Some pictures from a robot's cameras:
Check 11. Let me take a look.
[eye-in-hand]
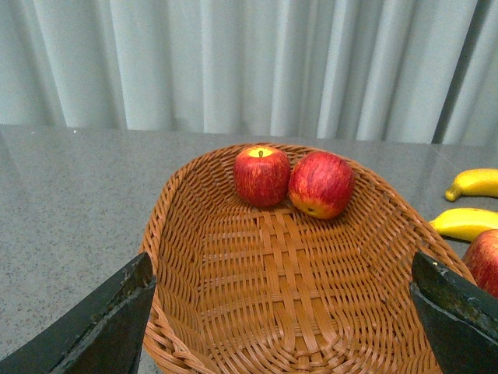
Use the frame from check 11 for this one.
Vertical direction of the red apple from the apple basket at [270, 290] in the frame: up
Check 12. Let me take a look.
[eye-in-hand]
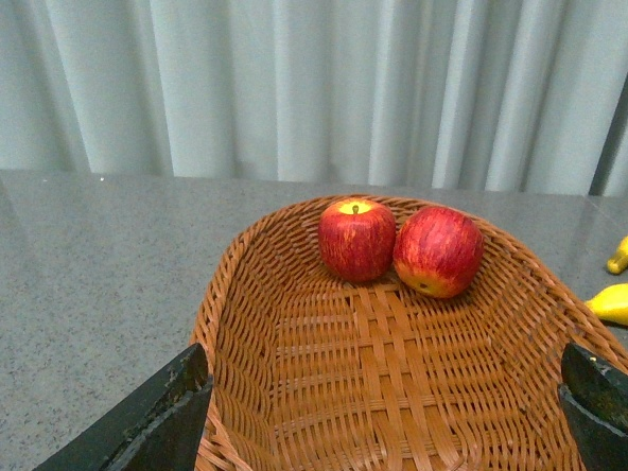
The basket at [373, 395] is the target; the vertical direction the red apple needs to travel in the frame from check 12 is down.
